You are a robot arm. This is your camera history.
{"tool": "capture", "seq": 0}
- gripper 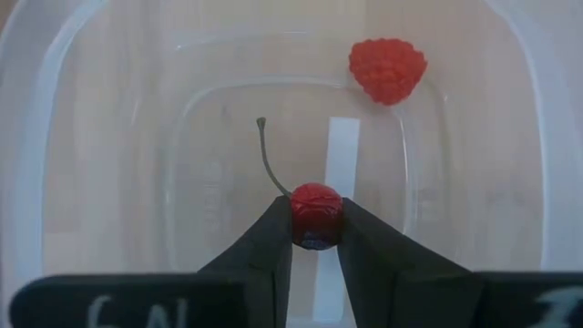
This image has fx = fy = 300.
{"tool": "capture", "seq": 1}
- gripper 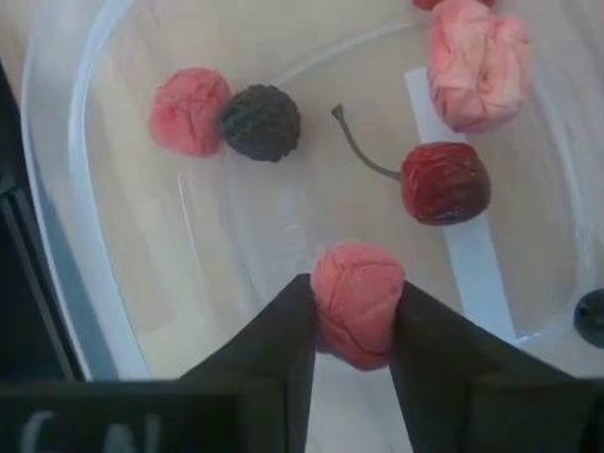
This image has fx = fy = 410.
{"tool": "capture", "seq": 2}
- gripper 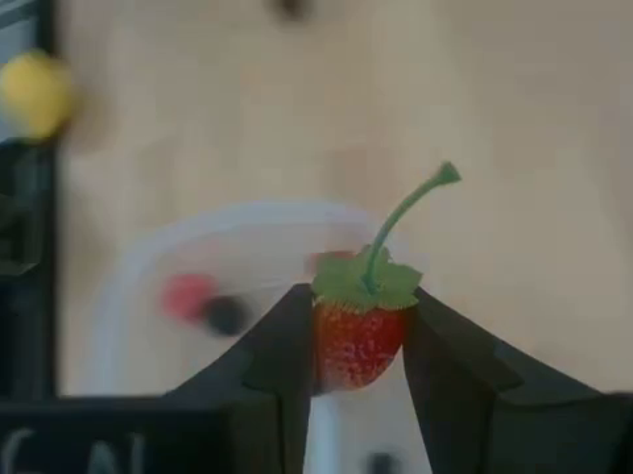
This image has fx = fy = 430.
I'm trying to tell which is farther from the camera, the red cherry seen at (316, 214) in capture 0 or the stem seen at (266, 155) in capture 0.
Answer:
The stem
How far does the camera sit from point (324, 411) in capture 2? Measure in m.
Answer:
0.222 meters
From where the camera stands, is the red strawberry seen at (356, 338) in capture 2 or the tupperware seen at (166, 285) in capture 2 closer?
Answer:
The red strawberry
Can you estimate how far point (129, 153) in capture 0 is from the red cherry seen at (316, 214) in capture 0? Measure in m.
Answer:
0.097 meters
